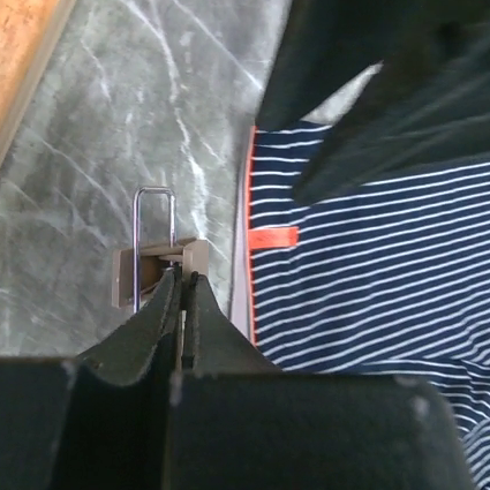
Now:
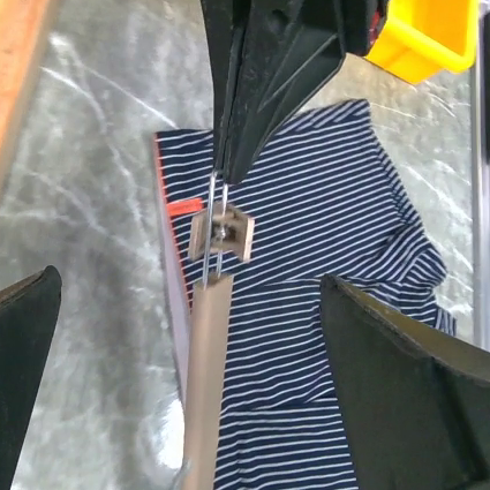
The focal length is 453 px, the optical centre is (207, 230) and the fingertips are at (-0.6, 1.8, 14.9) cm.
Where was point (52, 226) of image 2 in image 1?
[72, 242]
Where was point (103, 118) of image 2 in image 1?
[175, 76]
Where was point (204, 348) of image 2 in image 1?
out of view
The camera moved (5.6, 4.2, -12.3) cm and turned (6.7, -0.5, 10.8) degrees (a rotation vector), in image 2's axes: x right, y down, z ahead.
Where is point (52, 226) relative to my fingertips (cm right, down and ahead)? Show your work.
In image 1: (72, 242)
Lens distortion: small
Corrected for the turn = (72, 242) rotated by (-6.7, 0.5, -10.8) degrees = (84, 320)
Disparity in y = 320 - 226 = 94 px
Pixels from centre = 320 - 230 = 90 px
Depth = (focal length * move down - pixels from centre * move ahead) / disparity = (453 * 4.2 - 90 * (-12.3)) / 94 = (1902.6 - (-1107)) / 94 = 3009.6 / 94 = 32.0 cm
Right of the camera = (x - centre x) * depth / focal length = (52 - 207) * 32.0 / 453 = -10.9 cm
Down from the camera = (y - centre y) * depth / focal length = (226 - 230) * 32.0 / 453 = -0.3 cm
From the fingertips = (right, down, depth) - fingertips = (-10.9, -0.3, 32.0) - (-0.6, 1.8, 14.9) = (-10.3, -2.1, 17.1) cm
Between the fingers? no
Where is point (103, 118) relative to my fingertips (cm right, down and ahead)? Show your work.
In image 1: (175, 76)
Lens distortion: small
Corrected for the turn = (175, 76) rotated by (-6.7, 0.5, -10.8) degrees = (157, 141)
Disparity in x = 157 - 103 = 54 px
Pixels from centre = 157 - 207 = -50 px
Depth = (focal length * move right - pixels from centre * move ahead) / disparity = (453 * 5.6 - (-50) * (-12.3)) / 54 = (2536.8 - 615) / 54 = 1921.8 / 54 = 35.6 cm
Right of the camera = (x - centre x) * depth / focal length = (103 - 207) * 35.6 / 453 = -8.2 cm
Down from the camera = (y - centre y) * depth / focal length = (118 - 230) * 35.6 / 453 = -8.8 cm
From the fingertips = (right, down, depth) - fingertips = (-8.2, -8.8, 35.6) - (-0.6, 1.8, 14.9) = (-7.6, -10.6, 20.7) cm
Between the fingers? no
